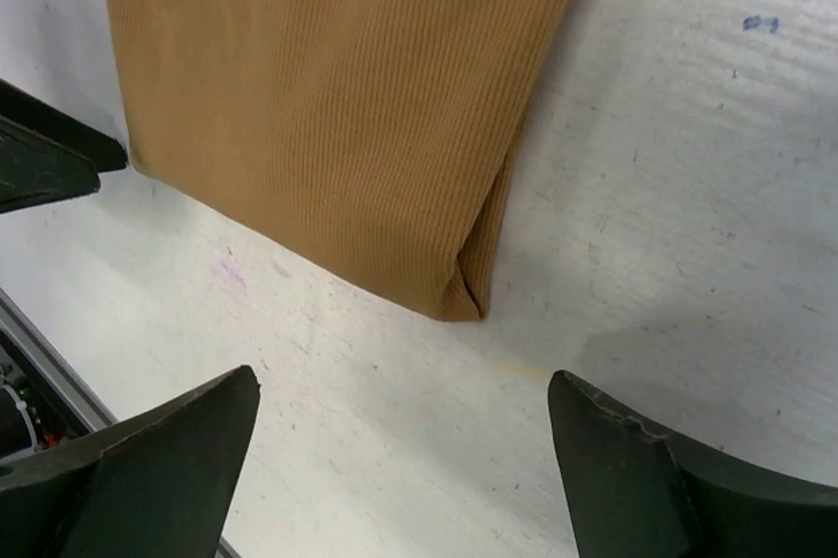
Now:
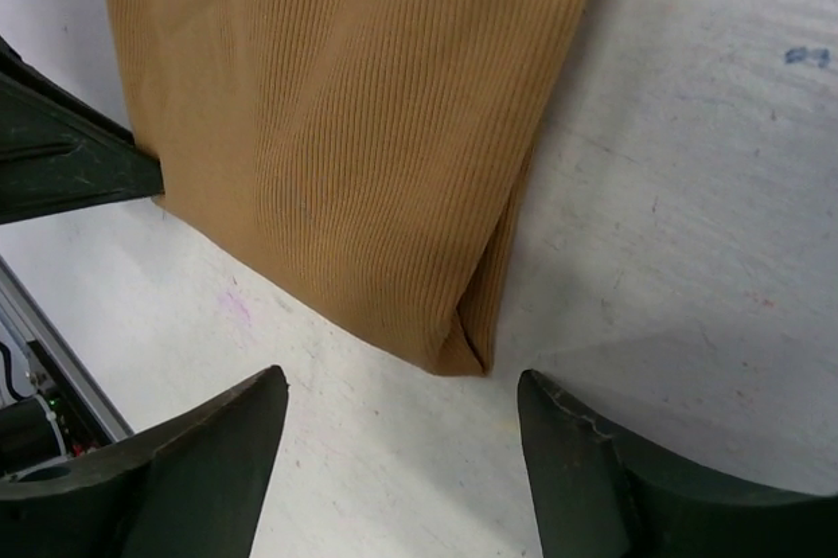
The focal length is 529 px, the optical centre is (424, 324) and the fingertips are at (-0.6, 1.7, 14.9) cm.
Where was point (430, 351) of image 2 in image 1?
[434, 296]
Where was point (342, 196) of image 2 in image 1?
[353, 152]
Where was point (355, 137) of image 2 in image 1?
[368, 96]
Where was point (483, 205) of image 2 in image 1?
[487, 155]
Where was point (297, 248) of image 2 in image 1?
[308, 204]
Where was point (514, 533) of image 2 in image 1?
[509, 468]
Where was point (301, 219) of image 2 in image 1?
[313, 177]
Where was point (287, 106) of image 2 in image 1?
[302, 69]
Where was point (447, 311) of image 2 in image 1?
[450, 257]
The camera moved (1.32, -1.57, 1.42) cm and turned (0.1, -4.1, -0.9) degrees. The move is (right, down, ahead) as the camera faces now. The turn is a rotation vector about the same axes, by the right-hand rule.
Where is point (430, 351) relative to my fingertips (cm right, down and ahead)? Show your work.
In image 1: (434, 296)
Lens distortion: small
Without the rotation = (434, 296) rotated by (-0.1, 4.1, 0.9) degrees = (472, 297)
Shift in y = 297 - 351 = -54 px
Pixels from centre = 297 - 324 = -27 px
Depth = (focal length * move down - pixels from centre * move ahead) / shift = (529 * (-1.57) - (-27) * 1.42) / (-54) = (-830.53 - (-38.34)) / (-54) = -792.19 / (-54) = 14.7 cm
Right of the camera = (x - centre x) * depth / focal length = (430 - 424) * 14.7 / 529 = 0.2 cm
Down from the camera = (y - centre y) * depth / focal length = (351 - 324) * 14.7 / 529 = 0.8 cm
From the fingertips = (right, down, depth) - fingertips = (0.2, 0.8, 14.7) - (-0.6, 1.7, 14.9) = (0.8, -0.9, -0.2) cm
Between the fingers? maybe
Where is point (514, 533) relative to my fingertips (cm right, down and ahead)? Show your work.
In image 1: (509, 468)
Lens distortion: small
Without the rotation = (509, 468) rotated by (-0.1, 4.1, 0.9) degrees = (546, 473)
Shift in y = 473 - 533 = -60 px
Pixels from centre = 473 - 324 = 149 px
Depth = (focal length * move down - pixels from centre * move ahead) / shift = (529 * (-1.57) - 149 * 1.42) / (-60) = (-830.53 - 211.58) / (-60) = -1042.11 / (-60) = 17.4 cm
Right of the camera = (x - centre x) * depth / focal length = (514 - 424) * 17.4 / 529 = 3.0 cm
Down from the camera = (y - centre y) * depth / focal length = (533 - 324) * 17.4 / 529 = 6.9 cm
From the fingertips = (right, down, depth) - fingertips = (3.0, 6.9, 17.4) - (-0.6, 1.7, 14.9) = (3.6, 5.2, 2.5) cm
Between the fingers? no
